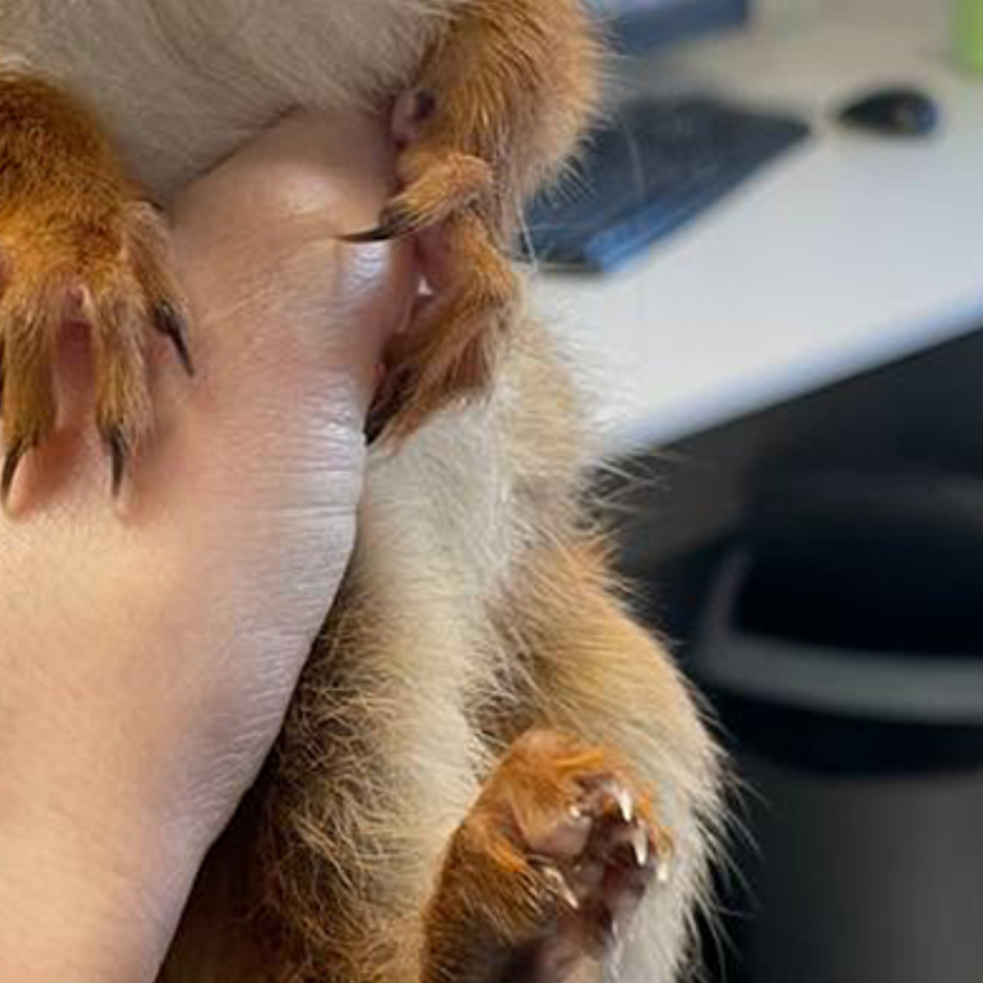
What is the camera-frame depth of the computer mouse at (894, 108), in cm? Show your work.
Edge pixels: (833, 111), (941, 115)
True span parallel to the image plane: about 10.4 cm
Span in pixels = sqrt((941 - 833)^2 + (115 - 111)^2) = 108 px
Focal length: about 2590 px
Depth = focal length * true span / span in pixels = 2590 * 10.4 / 108 = 249.4 cm
